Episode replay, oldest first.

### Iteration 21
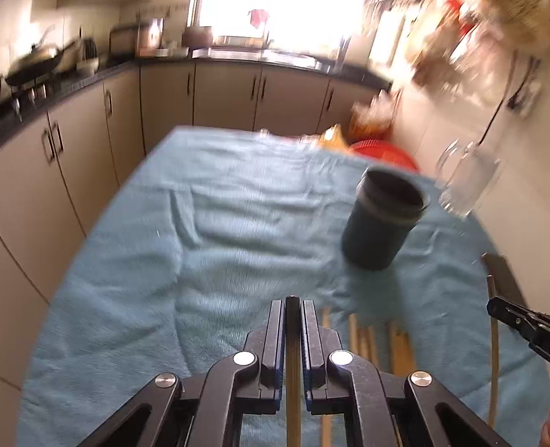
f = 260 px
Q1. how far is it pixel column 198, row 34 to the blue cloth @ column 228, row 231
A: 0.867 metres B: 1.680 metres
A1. B

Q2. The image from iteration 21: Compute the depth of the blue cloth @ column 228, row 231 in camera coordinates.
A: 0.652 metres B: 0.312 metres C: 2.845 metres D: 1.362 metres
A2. B


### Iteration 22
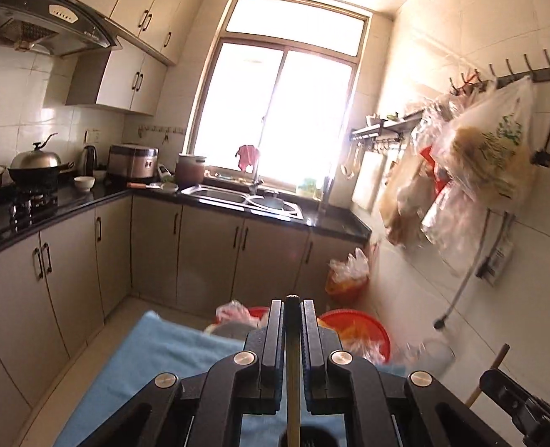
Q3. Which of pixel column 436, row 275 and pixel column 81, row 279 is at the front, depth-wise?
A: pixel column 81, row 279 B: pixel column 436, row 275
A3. B

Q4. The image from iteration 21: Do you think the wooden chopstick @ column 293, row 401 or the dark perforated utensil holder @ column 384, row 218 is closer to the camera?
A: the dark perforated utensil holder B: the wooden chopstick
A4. B

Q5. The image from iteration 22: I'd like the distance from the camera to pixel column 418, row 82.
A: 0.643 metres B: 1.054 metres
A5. B

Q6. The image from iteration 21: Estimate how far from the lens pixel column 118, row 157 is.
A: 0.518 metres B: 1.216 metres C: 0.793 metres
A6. B

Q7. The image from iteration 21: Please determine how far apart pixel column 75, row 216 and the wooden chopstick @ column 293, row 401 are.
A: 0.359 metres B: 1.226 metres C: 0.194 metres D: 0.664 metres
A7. B

